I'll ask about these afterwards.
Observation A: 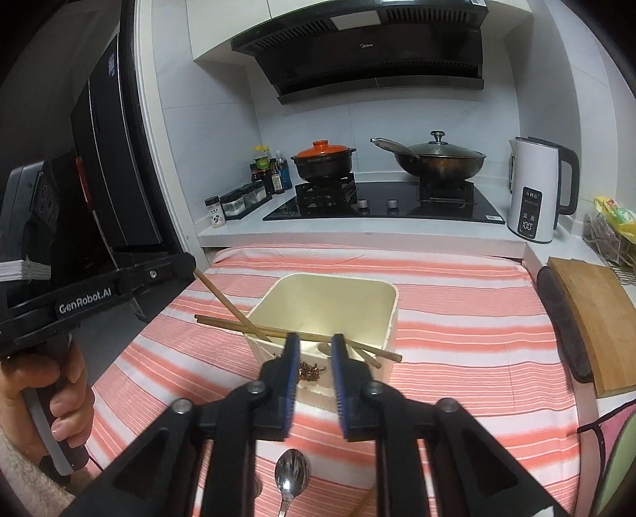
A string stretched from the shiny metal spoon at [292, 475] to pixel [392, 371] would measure 8 inches.
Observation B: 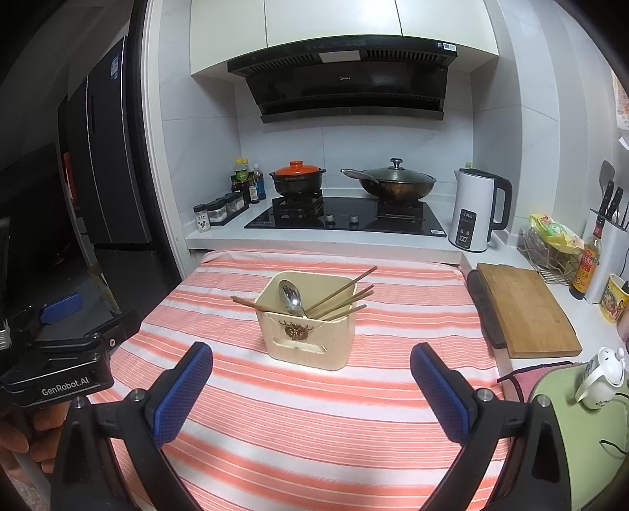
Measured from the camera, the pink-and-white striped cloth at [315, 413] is 14 inches away.
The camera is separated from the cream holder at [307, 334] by 15 inches.
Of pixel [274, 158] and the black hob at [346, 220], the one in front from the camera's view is the black hob at [346, 220].
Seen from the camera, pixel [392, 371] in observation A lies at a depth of 12 inches.
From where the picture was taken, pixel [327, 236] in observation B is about 31 inches away.
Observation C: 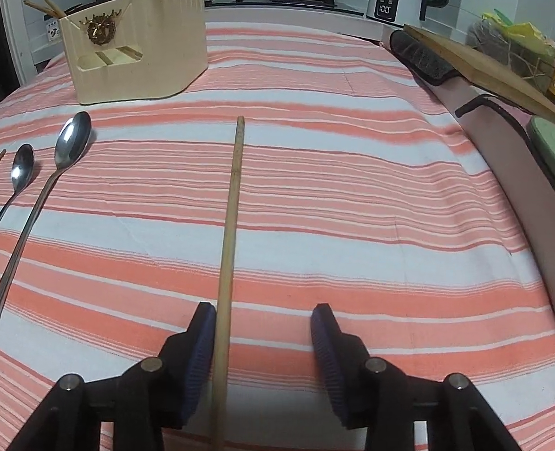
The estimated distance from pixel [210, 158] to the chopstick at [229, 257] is 3 inches.
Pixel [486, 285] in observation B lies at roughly 18 inches from the camera.
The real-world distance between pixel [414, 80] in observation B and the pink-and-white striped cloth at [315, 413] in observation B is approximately 46 inches.
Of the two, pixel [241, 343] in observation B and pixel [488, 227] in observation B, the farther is pixel [488, 227] in observation B.
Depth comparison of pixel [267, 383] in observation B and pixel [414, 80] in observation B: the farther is pixel [414, 80] in observation B.
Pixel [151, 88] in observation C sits 10 inches from the camera.
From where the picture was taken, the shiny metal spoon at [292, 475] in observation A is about 8 inches away.
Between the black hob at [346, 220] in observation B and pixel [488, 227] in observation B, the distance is 20 inches.
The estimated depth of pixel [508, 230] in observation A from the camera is 19 inches.
